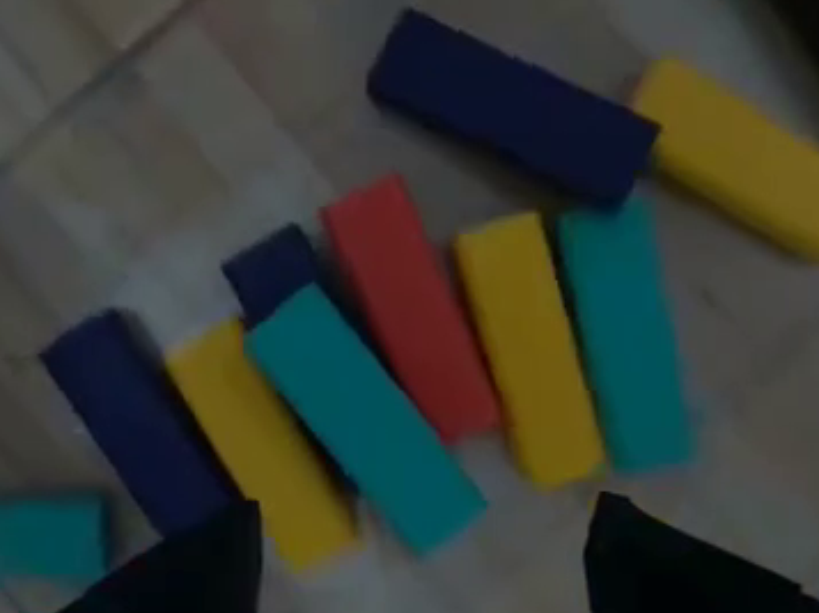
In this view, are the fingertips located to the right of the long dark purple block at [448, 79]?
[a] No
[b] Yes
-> [a]
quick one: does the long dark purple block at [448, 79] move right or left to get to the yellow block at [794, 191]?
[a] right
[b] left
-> [a]
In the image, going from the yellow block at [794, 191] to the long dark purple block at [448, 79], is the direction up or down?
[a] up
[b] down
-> [a]
